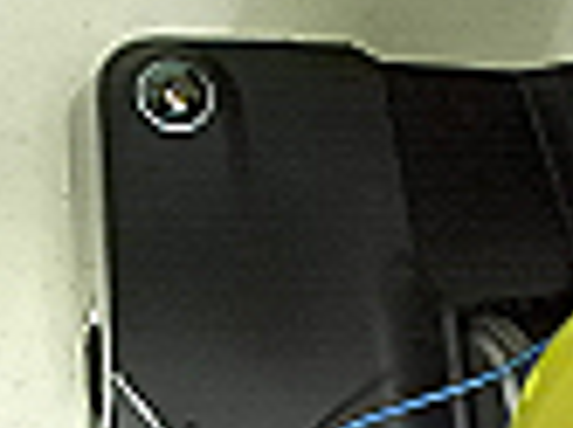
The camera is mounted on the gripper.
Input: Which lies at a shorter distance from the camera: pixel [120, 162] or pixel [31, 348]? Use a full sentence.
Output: For pixel [120, 162] versus pixel [31, 348], closer to the camera is pixel [120, 162].
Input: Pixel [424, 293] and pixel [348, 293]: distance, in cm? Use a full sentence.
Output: The 3D distance between pixel [424, 293] and pixel [348, 293] comes to 5.7 cm.
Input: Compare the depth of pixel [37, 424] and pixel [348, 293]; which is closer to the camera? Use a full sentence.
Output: Of pixel [37, 424] and pixel [348, 293], the lower depth value goes to pixel [348, 293].
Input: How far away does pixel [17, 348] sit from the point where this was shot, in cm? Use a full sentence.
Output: From where the picture was taken, pixel [17, 348] is about 72.3 cm away.
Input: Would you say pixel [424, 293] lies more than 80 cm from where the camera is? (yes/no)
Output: No.
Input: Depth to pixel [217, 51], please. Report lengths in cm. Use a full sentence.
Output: Seen from the camera, pixel [217, 51] lies at a depth of 51.0 cm.
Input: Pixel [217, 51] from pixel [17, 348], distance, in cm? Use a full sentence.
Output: The distance separating pixel [217, 51] and pixel [17, 348] is roughly 41.6 cm.
